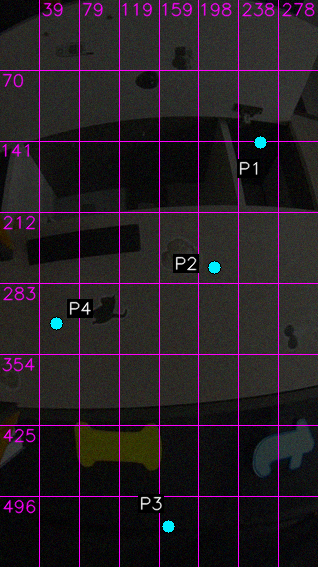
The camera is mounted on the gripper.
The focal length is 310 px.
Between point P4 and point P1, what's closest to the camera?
Point P4
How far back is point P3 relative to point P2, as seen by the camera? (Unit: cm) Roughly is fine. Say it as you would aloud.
Forty-six centimetres
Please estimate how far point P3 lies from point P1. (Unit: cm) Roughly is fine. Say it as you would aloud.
One hundred twenty-four centimetres
